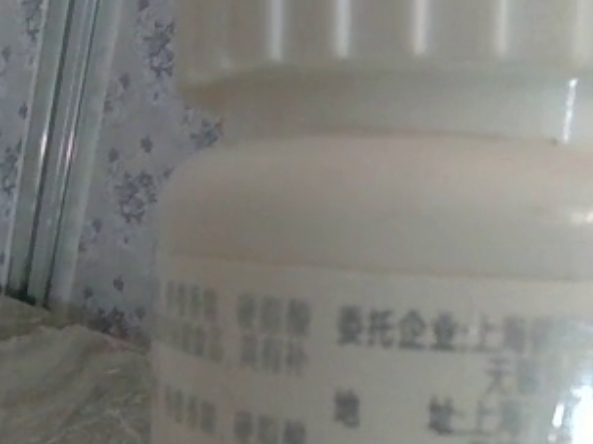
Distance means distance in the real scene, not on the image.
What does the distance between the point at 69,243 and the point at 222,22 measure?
2.245ft

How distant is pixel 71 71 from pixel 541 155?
0.661 metres

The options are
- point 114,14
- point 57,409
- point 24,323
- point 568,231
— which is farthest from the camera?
point 114,14

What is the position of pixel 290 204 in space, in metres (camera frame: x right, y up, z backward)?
(0.000, 0.001, -0.055)

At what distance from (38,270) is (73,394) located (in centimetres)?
20.5

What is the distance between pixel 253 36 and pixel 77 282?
70.3cm

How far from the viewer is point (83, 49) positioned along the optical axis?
668 millimetres

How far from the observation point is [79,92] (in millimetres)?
679

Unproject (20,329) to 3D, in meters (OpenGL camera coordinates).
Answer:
(-0.209, -0.084, -0.616)

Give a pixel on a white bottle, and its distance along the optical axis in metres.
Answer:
(441, 398), 0.050 metres

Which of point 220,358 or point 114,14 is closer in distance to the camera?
point 220,358

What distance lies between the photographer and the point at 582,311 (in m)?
0.050

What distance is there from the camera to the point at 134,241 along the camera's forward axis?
70.5 cm

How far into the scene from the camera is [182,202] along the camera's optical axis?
63 mm

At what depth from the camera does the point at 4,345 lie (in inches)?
23.08

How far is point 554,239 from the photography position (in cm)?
5.0

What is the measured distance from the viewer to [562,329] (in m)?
0.050
